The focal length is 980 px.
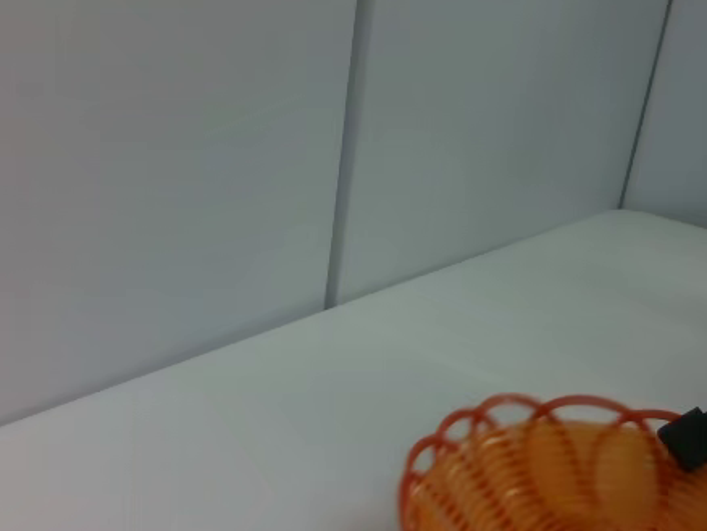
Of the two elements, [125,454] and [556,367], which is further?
[556,367]

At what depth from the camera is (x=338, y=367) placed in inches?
20.68

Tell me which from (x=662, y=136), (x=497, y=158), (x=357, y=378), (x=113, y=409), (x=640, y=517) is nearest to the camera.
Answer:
(x=640, y=517)

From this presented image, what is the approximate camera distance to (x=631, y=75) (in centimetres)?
83.3

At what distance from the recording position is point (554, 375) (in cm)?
55.1

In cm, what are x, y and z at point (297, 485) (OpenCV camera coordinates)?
(-2.4, 9.3, 41.6)

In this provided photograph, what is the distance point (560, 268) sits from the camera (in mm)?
726

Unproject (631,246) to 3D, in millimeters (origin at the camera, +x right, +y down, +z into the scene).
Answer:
(220, -15, 800)

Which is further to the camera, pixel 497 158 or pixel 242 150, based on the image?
pixel 497 158

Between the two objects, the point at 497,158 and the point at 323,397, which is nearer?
the point at 323,397

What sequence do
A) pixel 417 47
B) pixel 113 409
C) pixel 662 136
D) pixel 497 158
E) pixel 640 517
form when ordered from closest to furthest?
pixel 640 517 < pixel 113 409 < pixel 417 47 < pixel 497 158 < pixel 662 136

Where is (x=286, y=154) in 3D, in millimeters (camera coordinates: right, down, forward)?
(-36, -60, 523)

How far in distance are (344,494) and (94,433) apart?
115mm

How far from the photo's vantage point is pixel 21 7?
1.230 ft

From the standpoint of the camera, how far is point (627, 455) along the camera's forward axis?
1.342ft

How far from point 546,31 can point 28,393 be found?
17.31 inches

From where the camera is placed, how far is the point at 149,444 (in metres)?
0.429

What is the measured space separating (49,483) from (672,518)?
0.810 feet

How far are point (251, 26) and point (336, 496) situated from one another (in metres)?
0.224

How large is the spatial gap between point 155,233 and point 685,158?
0.563 meters

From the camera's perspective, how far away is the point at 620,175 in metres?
0.884

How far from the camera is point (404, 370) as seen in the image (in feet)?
1.743

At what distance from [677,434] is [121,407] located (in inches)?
9.53
